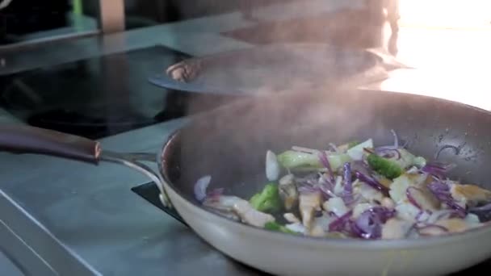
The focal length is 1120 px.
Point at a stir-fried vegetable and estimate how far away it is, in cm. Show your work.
Pixel: (384, 166)
Endpoints: (367, 157), (401, 173)
Size in the image = √((401 − 367)² + (173 − 157)²) = 38 px
Real size ≈ 3.5 cm
Distance from the camera = focal length × real size ÷ size in the image = 1120 × 3.5 ÷ 38 = 103.2 cm
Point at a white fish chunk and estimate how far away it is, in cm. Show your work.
Pixel: (241, 210)
Endpoints: (205, 201), (272, 221)
Size in the image = √((272 − 205)² + (221 − 201)²) = 70 px
Real size ≈ 5.9 cm
Distance from the camera = focal length × real size ÷ size in the image = 1120 × 5.9 ÷ 70 = 94.4 cm
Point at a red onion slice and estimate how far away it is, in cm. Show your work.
Pixel: (371, 222)
Endpoints: (354, 234), (394, 210)
Size in the image = √((394 − 354)² + (234 − 210)²) = 47 px
Real size ≈ 3.8 cm
Distance from the camera = focal length × real size ÷ size in the image = 1120 × 3.8 ÷ 47 = 90.6 cm
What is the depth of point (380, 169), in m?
1.02
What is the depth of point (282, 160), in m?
1.07
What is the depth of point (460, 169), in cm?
107.1
